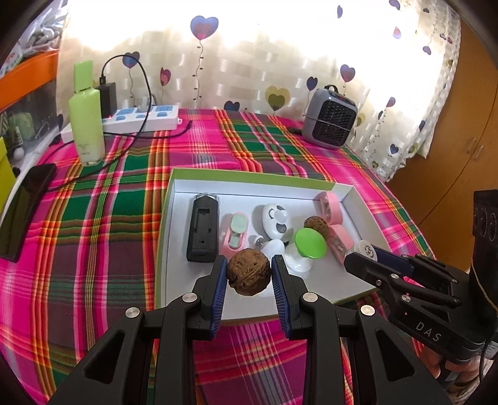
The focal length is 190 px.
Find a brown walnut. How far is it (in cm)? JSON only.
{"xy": [248, 275], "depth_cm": 10.6}
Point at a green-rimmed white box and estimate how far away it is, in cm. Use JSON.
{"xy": [249, 174], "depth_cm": 20.6}
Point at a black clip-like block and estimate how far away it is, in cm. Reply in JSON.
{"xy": [203, 231], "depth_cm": 16.0}
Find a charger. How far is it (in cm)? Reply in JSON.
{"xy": [107, 100], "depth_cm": 23.2}
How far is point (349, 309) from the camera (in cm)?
7.1
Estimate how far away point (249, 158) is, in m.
0.29
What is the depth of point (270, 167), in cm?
28.3
